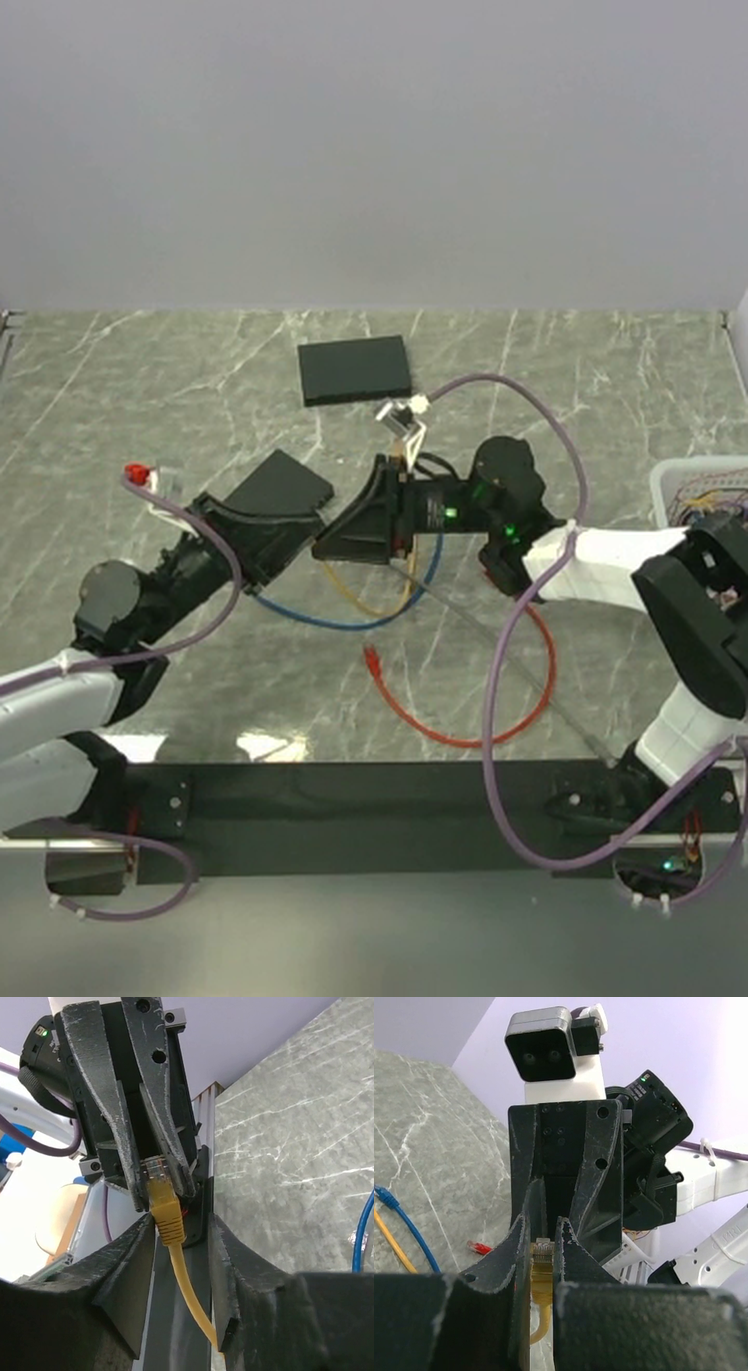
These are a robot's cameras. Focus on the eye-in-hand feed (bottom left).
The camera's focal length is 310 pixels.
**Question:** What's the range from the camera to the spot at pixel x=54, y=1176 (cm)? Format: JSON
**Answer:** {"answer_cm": 225.5}

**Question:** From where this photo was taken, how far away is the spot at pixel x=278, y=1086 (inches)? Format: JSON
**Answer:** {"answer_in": 19.6}

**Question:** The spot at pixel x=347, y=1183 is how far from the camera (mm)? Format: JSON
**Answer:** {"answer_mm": 316}

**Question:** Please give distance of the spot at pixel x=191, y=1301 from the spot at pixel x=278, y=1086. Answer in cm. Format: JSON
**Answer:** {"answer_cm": 42.9}

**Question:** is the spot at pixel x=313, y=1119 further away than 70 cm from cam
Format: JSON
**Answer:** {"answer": false}

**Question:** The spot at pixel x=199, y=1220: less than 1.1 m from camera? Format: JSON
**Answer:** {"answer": true}

